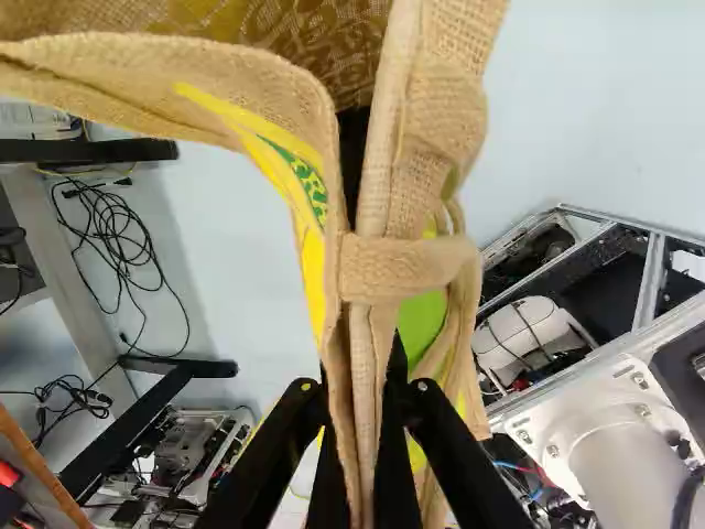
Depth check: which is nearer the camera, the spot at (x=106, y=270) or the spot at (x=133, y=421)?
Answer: The spot at (x=133, y=421)
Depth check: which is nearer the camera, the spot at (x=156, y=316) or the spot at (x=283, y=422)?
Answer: The spot at (x=283, y=422)
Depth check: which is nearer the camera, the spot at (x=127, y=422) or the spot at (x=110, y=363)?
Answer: The spot at (x=127, y=422)
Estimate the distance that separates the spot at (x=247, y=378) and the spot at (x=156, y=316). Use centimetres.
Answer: 46.8 cm
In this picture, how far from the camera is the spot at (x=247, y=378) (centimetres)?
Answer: 118.5 cm
